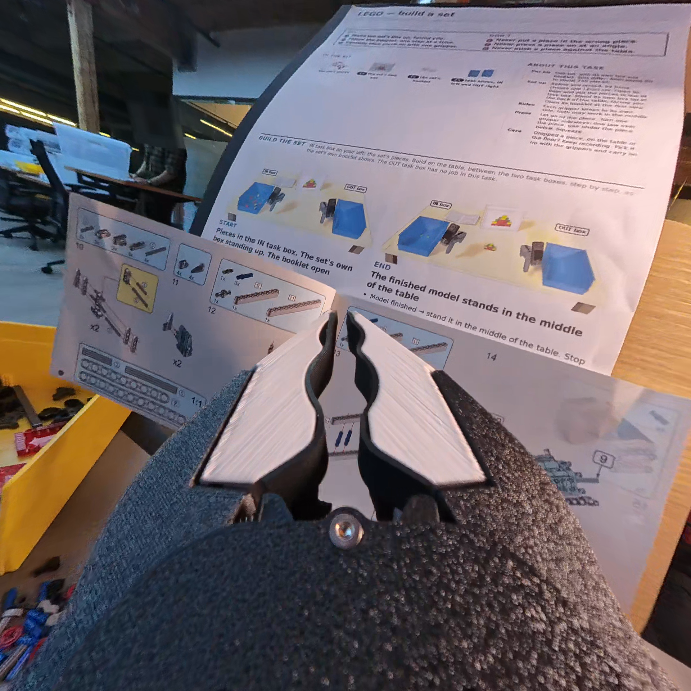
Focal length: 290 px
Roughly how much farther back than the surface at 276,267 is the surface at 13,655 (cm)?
About 2.7 cm.
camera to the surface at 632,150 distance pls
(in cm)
About 16.7 cm.
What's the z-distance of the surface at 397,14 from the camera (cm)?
About 27.3 cm.
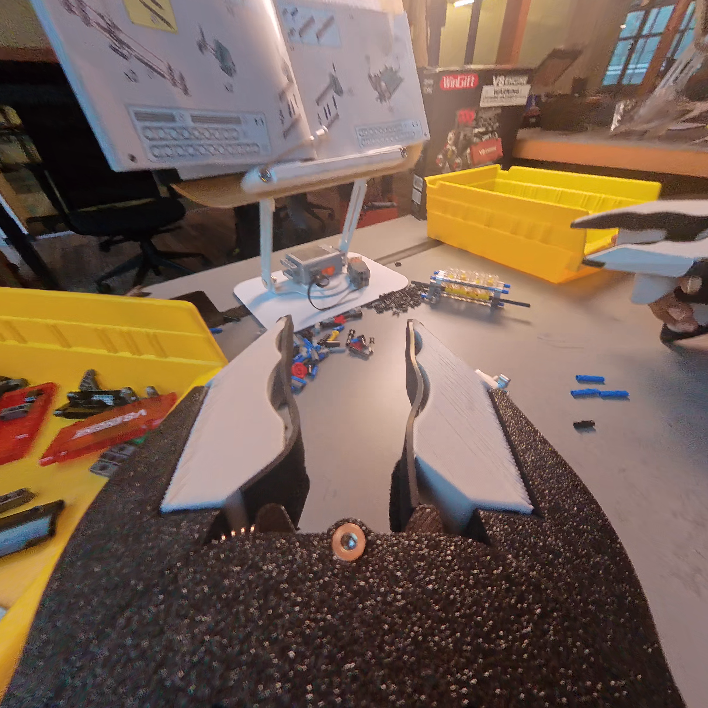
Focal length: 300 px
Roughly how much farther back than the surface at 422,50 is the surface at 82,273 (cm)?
About 141.4 cm.
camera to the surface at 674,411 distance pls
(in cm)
About 25.7 cm.
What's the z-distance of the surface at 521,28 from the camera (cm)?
About 287.7 cm.
